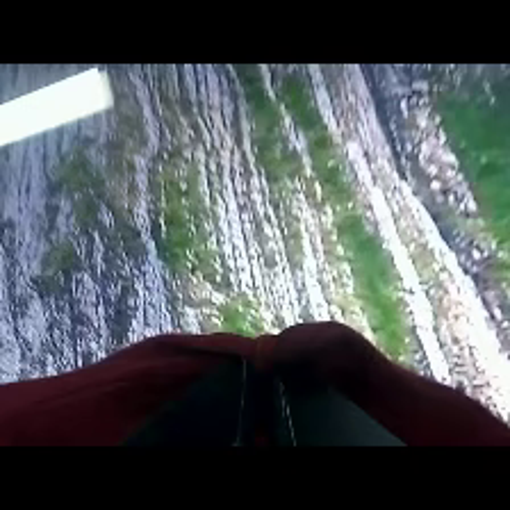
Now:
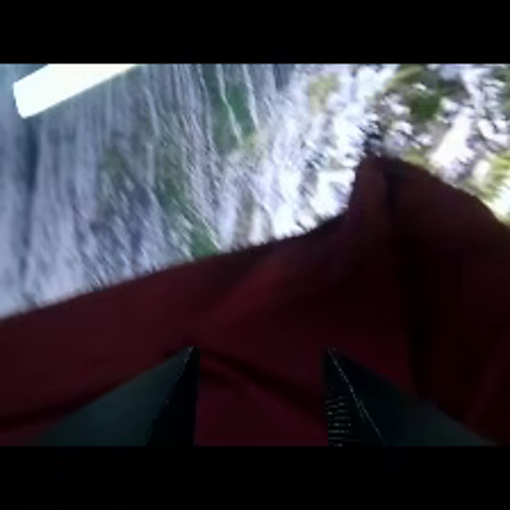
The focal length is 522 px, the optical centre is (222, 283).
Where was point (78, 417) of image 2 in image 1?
on the gripper
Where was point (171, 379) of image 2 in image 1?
on the gripper
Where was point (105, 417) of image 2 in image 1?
on the gripper
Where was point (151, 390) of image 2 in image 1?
on the gripper
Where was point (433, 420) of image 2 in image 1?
on the gripper
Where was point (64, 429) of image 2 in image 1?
on the gripper
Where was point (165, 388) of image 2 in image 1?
on the gripper
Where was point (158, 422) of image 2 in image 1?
on the gripper
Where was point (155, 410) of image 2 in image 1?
on the gripper
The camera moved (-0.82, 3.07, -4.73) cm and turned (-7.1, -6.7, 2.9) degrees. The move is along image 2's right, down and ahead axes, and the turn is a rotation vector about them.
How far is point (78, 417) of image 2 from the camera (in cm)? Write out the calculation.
Match in image 1: it moves with the camera, so can't triangulate
Depth by eye ≈ 11.1 cm
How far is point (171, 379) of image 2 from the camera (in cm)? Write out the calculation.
Match in image 1: it moves with the camera, so can't triangulate
Depth by eye ≈ 13.7 cm
